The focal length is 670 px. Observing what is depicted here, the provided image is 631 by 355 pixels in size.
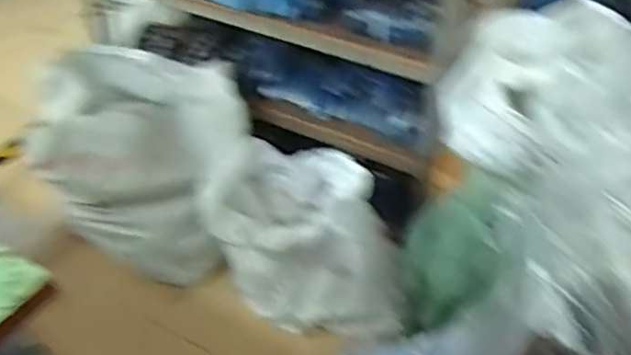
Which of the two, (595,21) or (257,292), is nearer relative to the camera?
(595,21)

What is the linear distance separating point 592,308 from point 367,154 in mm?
970

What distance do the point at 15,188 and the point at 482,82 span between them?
4.691ft

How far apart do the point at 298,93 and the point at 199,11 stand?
364mm

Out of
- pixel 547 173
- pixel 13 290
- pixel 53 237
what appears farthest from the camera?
pixel 53 237

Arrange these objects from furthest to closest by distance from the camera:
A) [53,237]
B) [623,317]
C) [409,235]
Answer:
[53,237] → [409,235] → [623,317]

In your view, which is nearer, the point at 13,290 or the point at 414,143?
the point at 13,290

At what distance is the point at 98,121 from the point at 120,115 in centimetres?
6.7

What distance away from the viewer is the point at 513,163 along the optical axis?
4.736 ft

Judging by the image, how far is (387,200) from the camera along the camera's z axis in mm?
1781

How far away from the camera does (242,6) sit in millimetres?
1835

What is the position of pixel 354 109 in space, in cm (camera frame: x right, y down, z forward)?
(10.8, -18.9, 188.6)

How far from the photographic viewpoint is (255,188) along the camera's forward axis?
5.650 ft

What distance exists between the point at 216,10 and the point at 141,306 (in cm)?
83.9

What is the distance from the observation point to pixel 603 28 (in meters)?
1.506

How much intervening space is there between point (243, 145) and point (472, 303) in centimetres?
69.8

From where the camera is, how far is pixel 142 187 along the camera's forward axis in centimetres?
180.2

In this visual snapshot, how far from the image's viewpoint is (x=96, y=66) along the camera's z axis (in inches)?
75.65

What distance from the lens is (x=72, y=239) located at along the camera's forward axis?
204.1cm

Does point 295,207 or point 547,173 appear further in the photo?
point 295,207

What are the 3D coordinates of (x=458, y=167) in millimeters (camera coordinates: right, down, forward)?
(336, -23, 1588)

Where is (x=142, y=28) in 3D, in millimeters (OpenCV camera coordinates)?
(-576, -498, 2242)

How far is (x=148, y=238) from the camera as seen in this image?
1.835 meters
